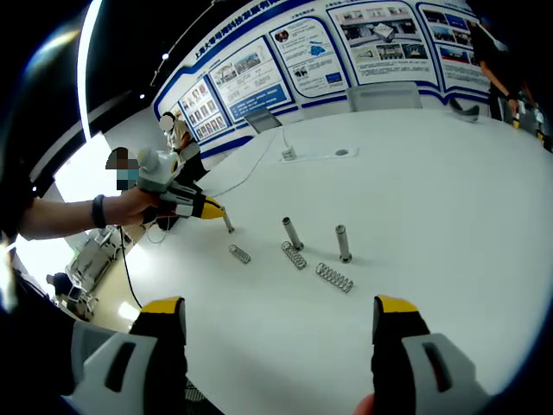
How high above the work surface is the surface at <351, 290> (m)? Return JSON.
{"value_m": 0.000}
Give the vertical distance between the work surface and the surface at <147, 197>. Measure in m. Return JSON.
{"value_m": 0.163}
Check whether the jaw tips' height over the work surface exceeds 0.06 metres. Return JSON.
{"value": true}
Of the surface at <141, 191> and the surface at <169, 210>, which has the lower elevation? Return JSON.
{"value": "surface at <169, 210>"}
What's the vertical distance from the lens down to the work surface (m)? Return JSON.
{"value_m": 0.201}
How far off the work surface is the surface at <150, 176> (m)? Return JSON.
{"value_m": 0.191}
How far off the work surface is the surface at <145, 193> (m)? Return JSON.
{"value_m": 0.171}
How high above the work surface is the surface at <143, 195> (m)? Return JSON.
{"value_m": 0.171}
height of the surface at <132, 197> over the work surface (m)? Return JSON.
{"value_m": 0.181}
